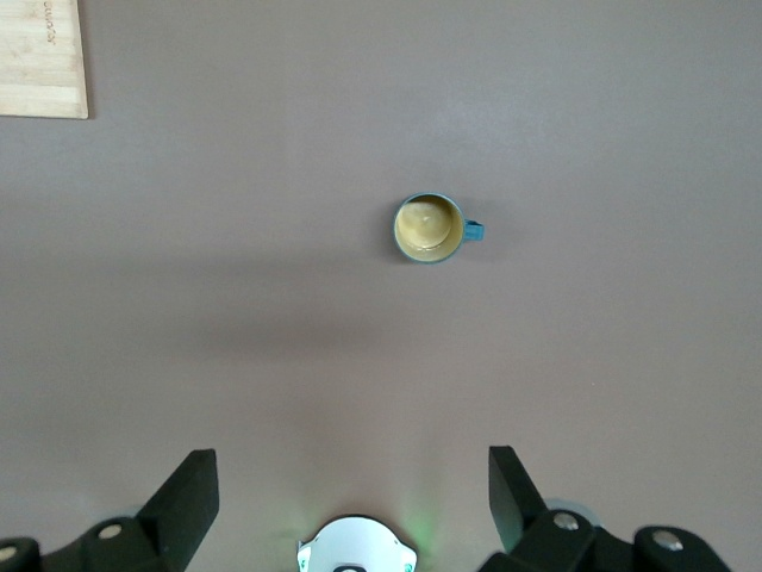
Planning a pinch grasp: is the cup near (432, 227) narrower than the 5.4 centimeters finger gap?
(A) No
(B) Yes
A
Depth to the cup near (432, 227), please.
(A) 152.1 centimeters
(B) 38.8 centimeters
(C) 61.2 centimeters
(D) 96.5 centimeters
C
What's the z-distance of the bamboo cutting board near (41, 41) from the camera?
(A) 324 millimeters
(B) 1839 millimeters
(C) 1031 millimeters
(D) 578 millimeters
D
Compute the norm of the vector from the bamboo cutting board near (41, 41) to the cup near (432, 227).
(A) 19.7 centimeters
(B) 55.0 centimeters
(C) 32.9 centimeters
B
